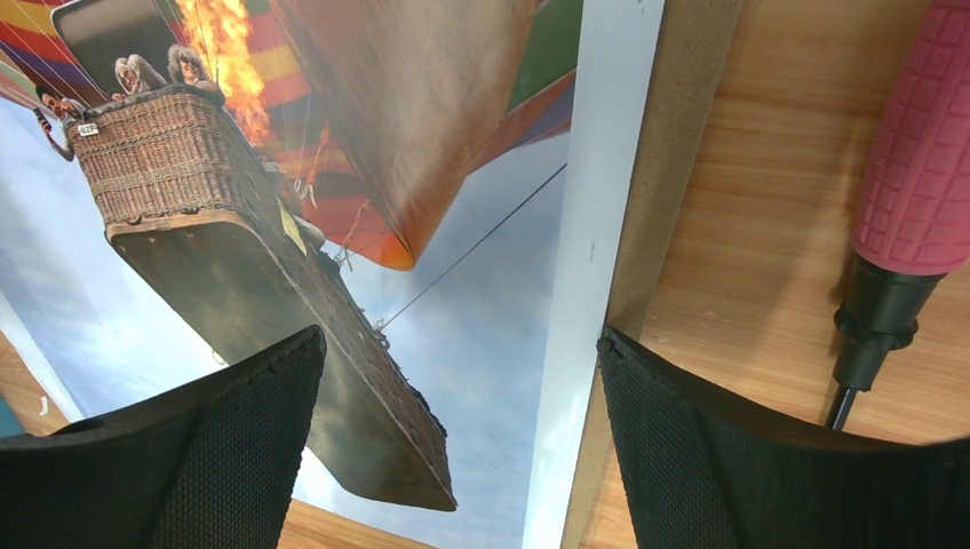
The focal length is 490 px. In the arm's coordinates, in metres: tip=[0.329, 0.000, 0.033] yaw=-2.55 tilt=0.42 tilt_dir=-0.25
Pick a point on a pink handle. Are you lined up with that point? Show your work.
Pink handle: at (911, 237)
Spot straight below the gripper: (476, 308)
Gap right in the picture ≈ 0.099 m
Gap up in the picture ≈ 0.048 m
Picture right, in the arm's axes = (cos(yaw), sin(yaw)) = (cos(-2.55), sin(-2.55)) = (-0.830, -0.558)
Picture up, in the arm's axes = (-sin(yaw), cos(yaw)) = (0.558, -0.830)
Move = gap right × picture right + gap up × picture up = 0.099 × (-0.830, -0.558) + 0.048 × (0.558, -0.830) = (-0.055, -0.095) m
Target = tip + move = (0.329, 0.000) + (-0.055, -0.095) = (0.274, -0.095) m
Length of the move = √((-0.055)² + (-0.095)²) = 0.110 m
Lined up (within 0.02 m)? 0.110 ≥ 0.02, so no
